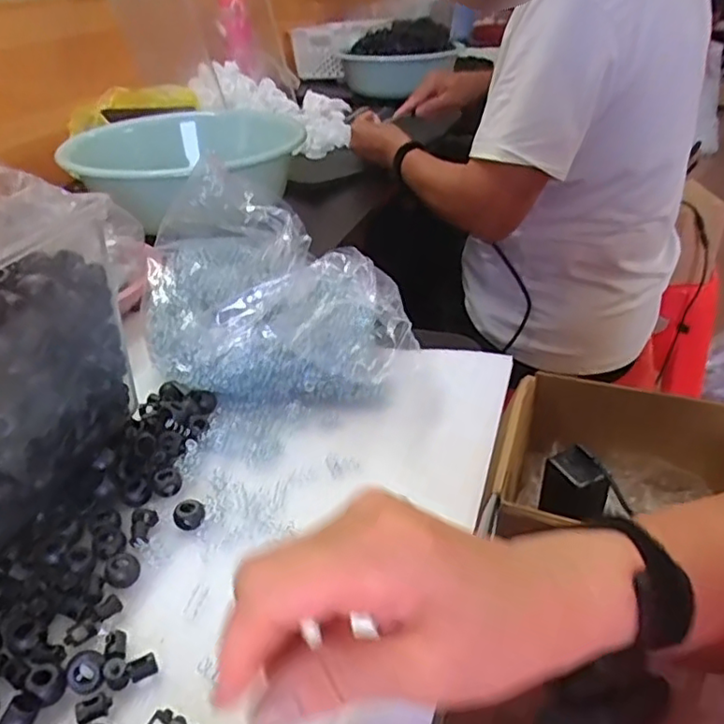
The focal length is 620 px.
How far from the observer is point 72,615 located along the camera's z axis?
31.6 cm

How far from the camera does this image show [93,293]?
379mm

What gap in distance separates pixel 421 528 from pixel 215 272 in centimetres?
35.8

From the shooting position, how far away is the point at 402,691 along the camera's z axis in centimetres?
20.0

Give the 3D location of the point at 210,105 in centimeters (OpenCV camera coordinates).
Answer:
(-25.5, -43.3, 105.2)

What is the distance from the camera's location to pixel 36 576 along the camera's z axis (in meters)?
0.33

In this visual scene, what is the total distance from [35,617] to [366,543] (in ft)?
0.68

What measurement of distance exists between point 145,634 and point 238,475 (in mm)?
111

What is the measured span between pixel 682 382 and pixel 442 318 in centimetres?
79.8

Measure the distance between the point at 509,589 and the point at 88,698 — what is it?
200 millimetres

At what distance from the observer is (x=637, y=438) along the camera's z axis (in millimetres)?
742

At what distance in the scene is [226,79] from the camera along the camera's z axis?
1117mm

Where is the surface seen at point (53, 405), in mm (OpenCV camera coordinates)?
(-177, 25, 358)

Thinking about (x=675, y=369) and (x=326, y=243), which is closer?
(x=326, y=243)

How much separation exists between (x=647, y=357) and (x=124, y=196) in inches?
43.82

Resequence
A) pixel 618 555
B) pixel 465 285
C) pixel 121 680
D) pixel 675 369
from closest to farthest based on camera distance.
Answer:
1. pixel 618 555
2. pixel 121 680
3. pixel 465 285
4. pixel 675 369

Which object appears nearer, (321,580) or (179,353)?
(321,580)

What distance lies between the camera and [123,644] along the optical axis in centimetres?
29.9

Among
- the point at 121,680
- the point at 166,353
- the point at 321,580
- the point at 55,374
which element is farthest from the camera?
the point at 166,353

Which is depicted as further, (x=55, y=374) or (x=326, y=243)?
(x=326, y=243)

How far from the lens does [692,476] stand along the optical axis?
743mm

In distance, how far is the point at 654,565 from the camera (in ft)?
0.83

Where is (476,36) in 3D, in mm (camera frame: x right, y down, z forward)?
(389, -1108, 2120)
